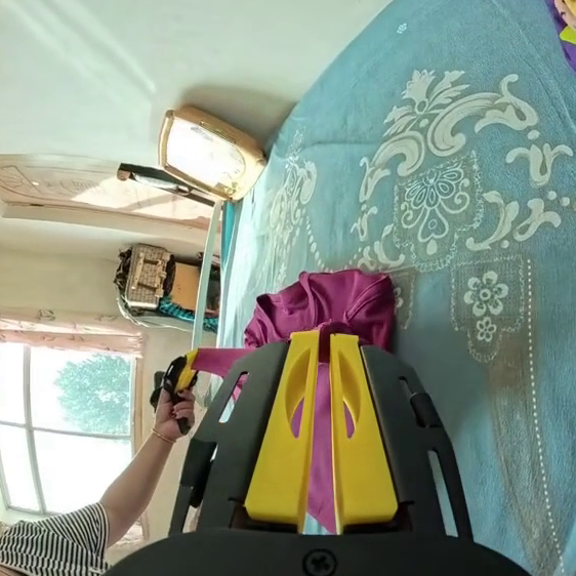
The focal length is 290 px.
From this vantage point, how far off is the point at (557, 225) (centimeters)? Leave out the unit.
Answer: 15.9
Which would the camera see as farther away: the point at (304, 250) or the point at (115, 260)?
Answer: point at (115, 260)
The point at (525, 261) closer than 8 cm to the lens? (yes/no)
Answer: no
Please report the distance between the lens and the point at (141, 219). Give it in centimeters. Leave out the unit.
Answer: 220.7
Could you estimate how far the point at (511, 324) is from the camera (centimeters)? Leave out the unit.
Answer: 18.1
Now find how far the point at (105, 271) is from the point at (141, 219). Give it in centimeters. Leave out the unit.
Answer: 126.7
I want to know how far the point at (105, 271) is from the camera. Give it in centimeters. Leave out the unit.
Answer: 301.3
